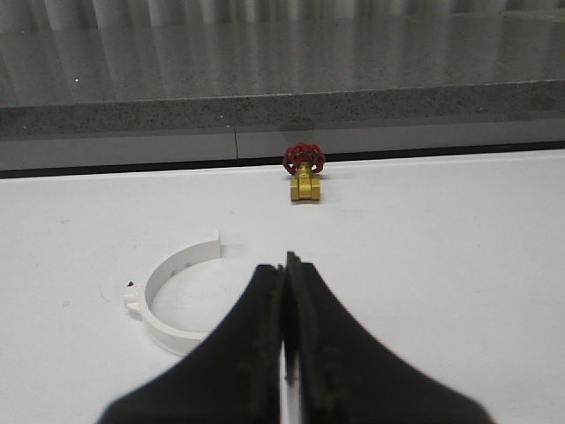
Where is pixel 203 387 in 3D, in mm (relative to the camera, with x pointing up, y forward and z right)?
(-28, 62, -11)

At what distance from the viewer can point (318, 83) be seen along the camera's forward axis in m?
0.568

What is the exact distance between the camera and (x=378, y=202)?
0.488 m

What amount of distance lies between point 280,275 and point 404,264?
11.79 inches

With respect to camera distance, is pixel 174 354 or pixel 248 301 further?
pixel 174 354

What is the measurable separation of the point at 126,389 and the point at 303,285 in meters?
0.247

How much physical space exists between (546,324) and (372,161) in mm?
304

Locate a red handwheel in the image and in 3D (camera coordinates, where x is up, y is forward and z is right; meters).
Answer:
(305, 158), at (0.041, 0.529, 0.027)

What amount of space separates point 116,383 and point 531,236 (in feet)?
1.251

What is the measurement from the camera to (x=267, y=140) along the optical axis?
0.575 metres

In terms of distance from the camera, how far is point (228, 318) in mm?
89

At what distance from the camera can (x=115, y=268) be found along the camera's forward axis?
0.411m

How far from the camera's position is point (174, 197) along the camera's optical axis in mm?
523

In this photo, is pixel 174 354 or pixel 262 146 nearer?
pixel 174 354

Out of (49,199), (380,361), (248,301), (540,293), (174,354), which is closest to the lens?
(380,361)

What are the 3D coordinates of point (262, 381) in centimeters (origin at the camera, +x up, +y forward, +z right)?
(-2.8, 6.5, -0.3)

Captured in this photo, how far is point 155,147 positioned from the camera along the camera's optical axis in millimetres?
575

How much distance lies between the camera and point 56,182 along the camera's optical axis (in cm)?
57.5
